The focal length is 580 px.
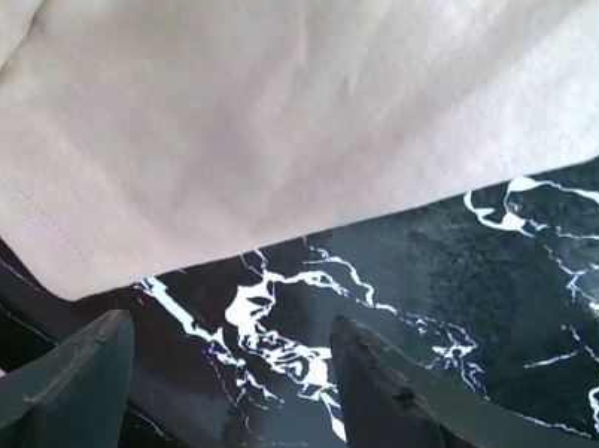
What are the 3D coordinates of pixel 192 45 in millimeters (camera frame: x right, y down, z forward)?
(-28, -47, 153)

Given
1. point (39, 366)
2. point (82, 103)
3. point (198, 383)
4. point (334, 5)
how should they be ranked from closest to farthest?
point (39, 366), point (334, 5), point (82, 103), point (198, 383)

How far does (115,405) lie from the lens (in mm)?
128

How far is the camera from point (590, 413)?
19.9 centimetres

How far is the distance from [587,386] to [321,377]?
8.7 cm

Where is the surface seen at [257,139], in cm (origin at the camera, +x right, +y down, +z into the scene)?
(-1.2, -2.4, 16.4)

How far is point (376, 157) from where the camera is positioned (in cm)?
16.1

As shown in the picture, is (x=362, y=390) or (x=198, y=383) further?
(x=198, y=383)

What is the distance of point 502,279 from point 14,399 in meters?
0.139

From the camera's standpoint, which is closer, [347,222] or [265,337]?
[347,222]

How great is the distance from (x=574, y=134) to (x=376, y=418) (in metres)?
0.086

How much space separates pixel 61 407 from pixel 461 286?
0.127 m

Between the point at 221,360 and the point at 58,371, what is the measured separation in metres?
0.124

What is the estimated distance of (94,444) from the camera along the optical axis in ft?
0.356

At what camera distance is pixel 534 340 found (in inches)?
7.35

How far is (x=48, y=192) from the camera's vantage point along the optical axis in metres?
0.184

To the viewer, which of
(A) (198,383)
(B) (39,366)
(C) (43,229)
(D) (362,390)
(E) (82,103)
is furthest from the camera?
(A) (198,383)

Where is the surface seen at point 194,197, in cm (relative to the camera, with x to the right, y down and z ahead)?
(-3.3, -0.8, 17.8)

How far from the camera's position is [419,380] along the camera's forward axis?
101mm

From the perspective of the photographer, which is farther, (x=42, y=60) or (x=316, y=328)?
(x=316, y=328)

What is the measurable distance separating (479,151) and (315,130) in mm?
42

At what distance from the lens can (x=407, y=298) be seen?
0.611ft

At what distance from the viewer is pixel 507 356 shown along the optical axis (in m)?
0.192
